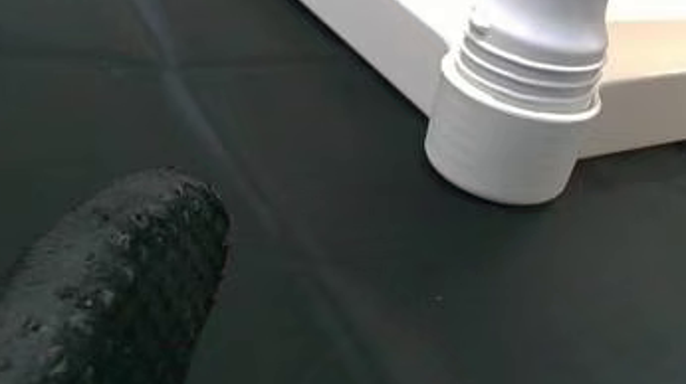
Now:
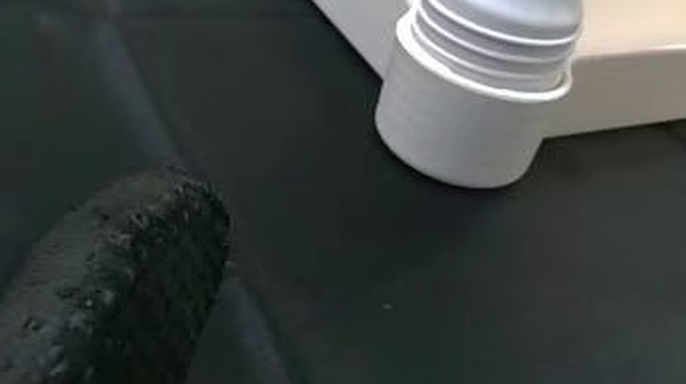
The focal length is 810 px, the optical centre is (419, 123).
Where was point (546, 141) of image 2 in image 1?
[579, 161]
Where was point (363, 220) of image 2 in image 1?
[423, 234]
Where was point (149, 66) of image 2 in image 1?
[217, 110]
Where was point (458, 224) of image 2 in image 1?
[508, 235]
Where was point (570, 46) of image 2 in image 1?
[597, 72]
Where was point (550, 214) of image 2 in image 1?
[589, 224]
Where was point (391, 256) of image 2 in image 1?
[452, 263]
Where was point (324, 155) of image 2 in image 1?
[381, 180]
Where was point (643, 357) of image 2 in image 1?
out of view
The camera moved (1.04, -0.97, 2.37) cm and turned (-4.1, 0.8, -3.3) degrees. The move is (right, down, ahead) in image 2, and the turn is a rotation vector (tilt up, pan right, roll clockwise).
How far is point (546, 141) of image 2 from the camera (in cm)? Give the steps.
Match in image 1: (579, 161)
Lens distortion: small
Without the rotation = (579, 161) rotated by (4.1, -0.8, 3.3) degrees = (566, 112)
Disparity in y = 112 - 141 = -29 px
Pixels from centre = 112 - 123 = -11 px
Depth = (focal length × move down - pixels from centre × move ahead) / disparity = (810 × (-0.97) - (-11) × 2.37) / (-29) = (-785.7 - (-26.07)) / (-29) = -759.63 / (-29) = 26.2 cm
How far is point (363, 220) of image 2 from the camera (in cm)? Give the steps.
Match in image 1: (423, 234)
Lens distortion: small
Without the rotation = (423, 234) rotated by (4.1, -0.8, 3.3) degrees = (407, 175)
Disparity in y = 175 - 220 = -45 px
Pixels from centre = 175 - 123 = 52 px
Depth = (focal length × move down - pixels from centre × move ahead) / disparity = (810 × (-0.97) - 52 × 2.37) / (-45) = (-785.7 - 123.24) / (-45) = -908.94 / (-45) = 20.2 cm
